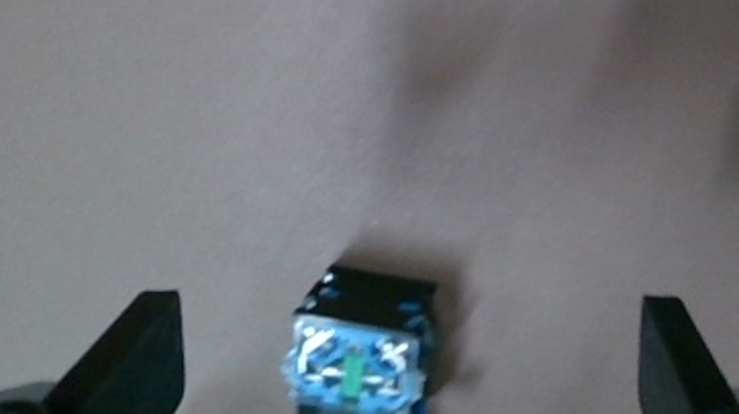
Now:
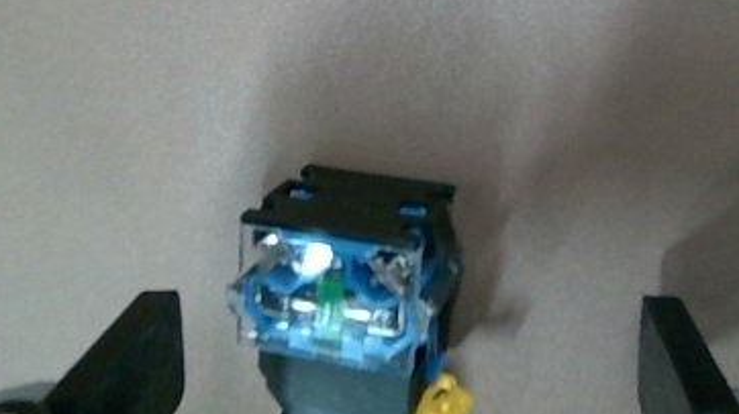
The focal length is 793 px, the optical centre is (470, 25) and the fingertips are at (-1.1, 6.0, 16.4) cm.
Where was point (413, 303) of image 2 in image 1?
[411, 374]
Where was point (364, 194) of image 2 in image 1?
[374, 293]
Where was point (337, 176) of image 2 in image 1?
[353, 276]
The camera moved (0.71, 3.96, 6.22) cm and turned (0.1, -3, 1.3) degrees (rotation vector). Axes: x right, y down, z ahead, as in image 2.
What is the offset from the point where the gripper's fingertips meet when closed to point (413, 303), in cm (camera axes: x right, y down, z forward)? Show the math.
In image 1: (411, 374)
Lens distortion: small
With the camera's turn undone = (411, 374) rotated by (-0.1, 3, -1.3) degrees = (461, 376)
Parallax in y = 376 - 303 = 73 px
Pixels from centre = 376 - 25 = 351 px
Depth = (focal length * move down - pixels from centre * move ahead) / parallax = (793 * 3.96 - 351 * 6.22) / 73 = (3140.28 - 2183.22) / 73 = 957.06 / 73 = 13.1 cm
Right of the camera = (x - centre x) * depth / focal length = (413 - 470) * 13.1 / 793 = -0.9 cm
Down from the camera = (y - centre y) * depth / focal length = (303 - 25) * 13.1 / 793 = 4.6 cm
From the fingertips = (right, down, depth) - fingertips = (-0.9, 4.6, 13.1) - (-1.1, 6.0, 16.4) = (0.2, -1.4, -3.3) cm
Would closing now pinch that exact spot? maybe
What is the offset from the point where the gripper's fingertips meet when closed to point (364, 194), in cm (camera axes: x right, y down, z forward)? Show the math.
In image 1: (374, 293)
Lens distortion: small
With the camera's turn undone = (374, 293) rotated by (-0.1, 3, -1.3) degrees = (422, 295)
Parallax in y = 295 - 194 = 101 px
Pixels from centre = 295 - 25 = 270 px
Depth = (focal length * move down - pixels from centre * move ahead) / parallax = (793 * 3.96 - 270 * 6.22) / 101 = (3140.28 - 1679.4) / 101 = 1460.88 / 101 = 14.5 cm
Right of the camera = (x - centre x) * depth / focal length = (364 - 470) * 14.5 / 793 = -1.9 cm
Down from the camera = (y - centre y) * depth / focal length = (194 - 25) * 14.5 / 793 = 3.1 cm
From the fingertips = (right, down, depth) - fingertips = (-1.9, 3.1, 14.5) - (-1.1, 6.0, 16.4) = (-0.8, -2.9, -1.9) cm
Would closing now pinch that exact spot? no
